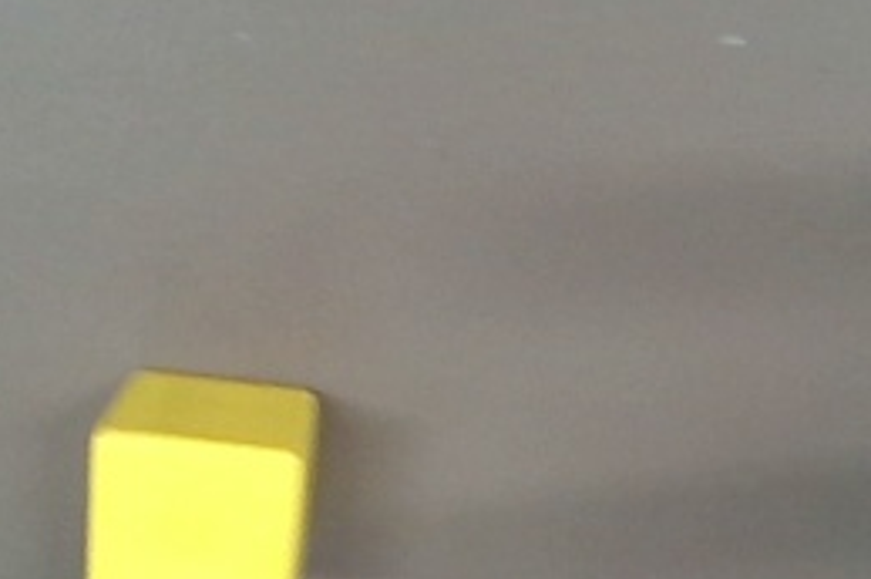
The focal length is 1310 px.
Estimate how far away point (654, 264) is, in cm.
34.5
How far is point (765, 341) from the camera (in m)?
0.353
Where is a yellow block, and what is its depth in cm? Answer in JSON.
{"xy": [193, 459], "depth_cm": 30.4}
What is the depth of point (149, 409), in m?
0.322
